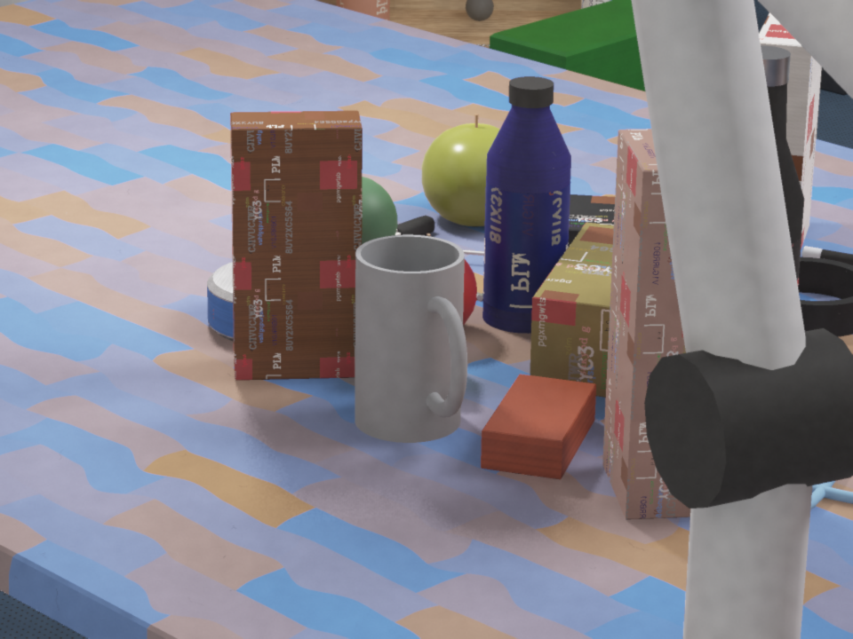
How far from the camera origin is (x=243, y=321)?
164.2 cm

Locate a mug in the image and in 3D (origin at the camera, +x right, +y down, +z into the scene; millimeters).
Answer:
(410, 338), at (-10, 12, 1547)

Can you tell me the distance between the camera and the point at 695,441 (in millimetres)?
1154

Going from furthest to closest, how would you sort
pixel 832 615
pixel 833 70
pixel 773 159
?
1. pixel 832 615
2. pixel 773 159
3. pixel 833 70

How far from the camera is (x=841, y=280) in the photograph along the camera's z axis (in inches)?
70.97

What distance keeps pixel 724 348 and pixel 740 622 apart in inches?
5.24

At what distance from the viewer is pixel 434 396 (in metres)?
1.56

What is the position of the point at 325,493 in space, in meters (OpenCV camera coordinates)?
(-0.059, 0.102, 1.507)

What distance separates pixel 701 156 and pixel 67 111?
3.682 ft

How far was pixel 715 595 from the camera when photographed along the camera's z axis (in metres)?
1.19

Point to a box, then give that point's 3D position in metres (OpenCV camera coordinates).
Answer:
(295,242), at (-0.083, -0.049, 1.624)

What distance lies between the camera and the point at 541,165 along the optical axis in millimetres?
1695

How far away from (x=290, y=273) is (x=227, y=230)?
11.57 inches

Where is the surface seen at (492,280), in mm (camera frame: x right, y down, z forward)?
(45, -26, 1736)

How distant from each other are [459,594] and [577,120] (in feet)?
2.81

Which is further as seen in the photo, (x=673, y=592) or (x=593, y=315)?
(x=593, y=315)

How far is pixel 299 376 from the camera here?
1.66 metres

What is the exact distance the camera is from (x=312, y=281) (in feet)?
5.37

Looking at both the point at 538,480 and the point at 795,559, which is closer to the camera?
the point at 795,559
